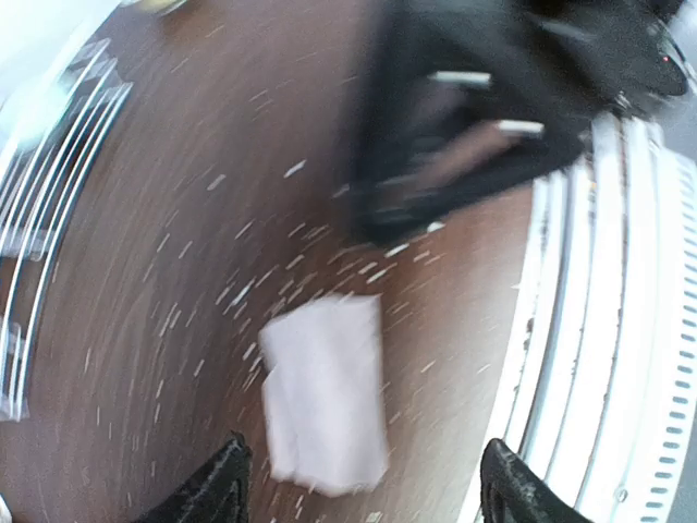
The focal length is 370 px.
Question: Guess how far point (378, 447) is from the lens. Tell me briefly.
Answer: It's roughly 208 mm from the lens.

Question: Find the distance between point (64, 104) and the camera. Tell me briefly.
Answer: I'd estimate 373 mm.

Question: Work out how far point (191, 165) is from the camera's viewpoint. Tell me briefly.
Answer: Maybe 290 mm.

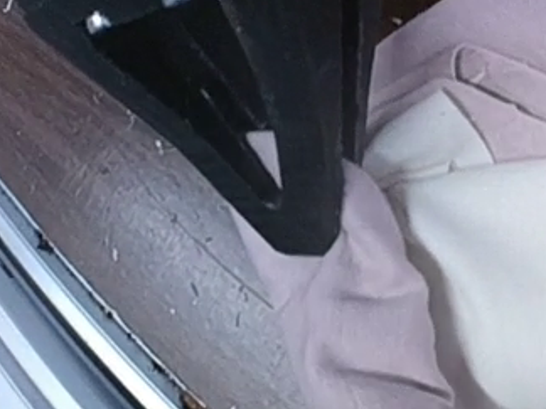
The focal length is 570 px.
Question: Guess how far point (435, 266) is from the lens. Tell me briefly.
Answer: It's roughly 113 mm from the lens.

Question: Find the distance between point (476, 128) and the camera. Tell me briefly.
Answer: I'd estimate 126 mm.

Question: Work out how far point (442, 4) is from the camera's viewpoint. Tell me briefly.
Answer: Maybe 137 mm.

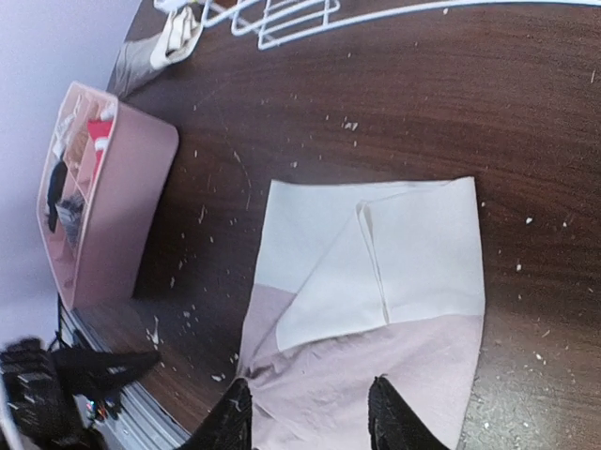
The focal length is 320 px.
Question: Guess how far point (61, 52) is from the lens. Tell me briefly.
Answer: It's roughly 417 mm from the lens.

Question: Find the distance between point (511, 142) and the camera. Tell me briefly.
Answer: I'd estimate 151 mm.

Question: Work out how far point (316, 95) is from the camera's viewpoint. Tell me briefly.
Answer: Maybe 225 mm.

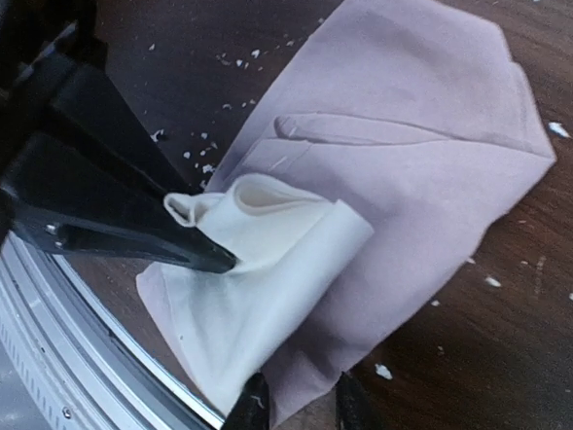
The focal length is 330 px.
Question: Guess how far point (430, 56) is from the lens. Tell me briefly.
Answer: It's roughly 116 mm from the lens.

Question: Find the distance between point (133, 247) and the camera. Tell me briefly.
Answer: I'd estimate 112 mm.

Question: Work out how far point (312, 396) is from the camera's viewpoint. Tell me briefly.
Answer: Maybe 120 mm.

